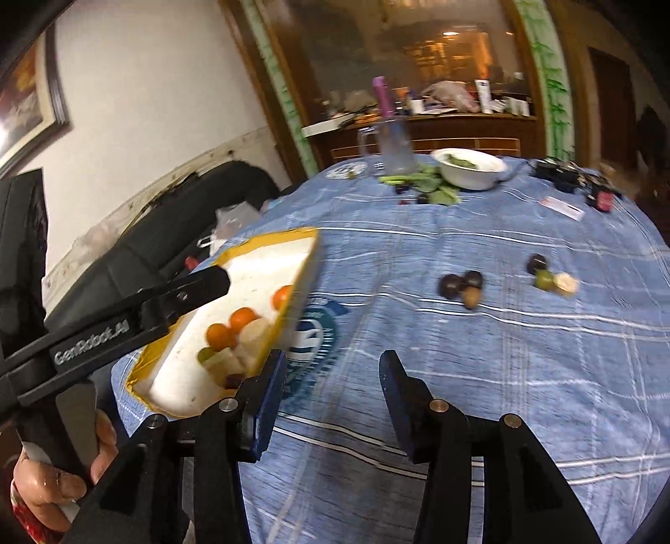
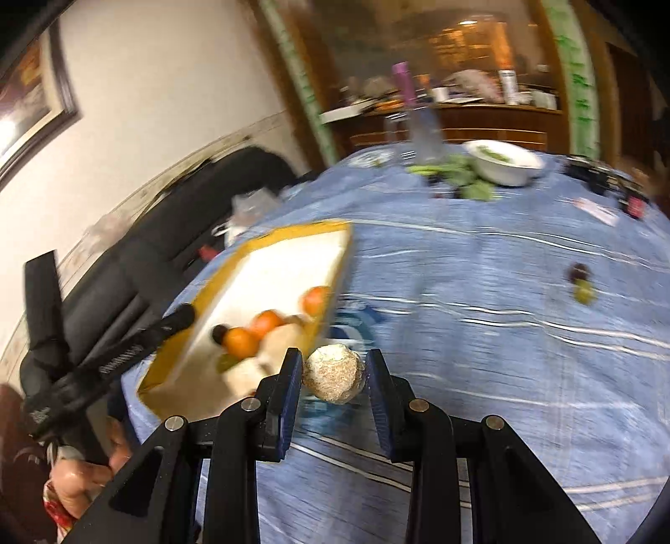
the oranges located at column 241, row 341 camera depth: 245 mm
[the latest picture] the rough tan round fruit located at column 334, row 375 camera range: 118 mm
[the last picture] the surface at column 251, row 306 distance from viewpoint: 322 mm
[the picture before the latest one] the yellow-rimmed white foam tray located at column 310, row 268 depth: 317 mm
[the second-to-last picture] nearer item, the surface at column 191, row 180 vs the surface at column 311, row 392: The surface at column 311, row 392
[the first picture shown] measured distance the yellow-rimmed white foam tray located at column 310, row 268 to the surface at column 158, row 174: 1283 mm
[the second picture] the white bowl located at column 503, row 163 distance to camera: 308 mm
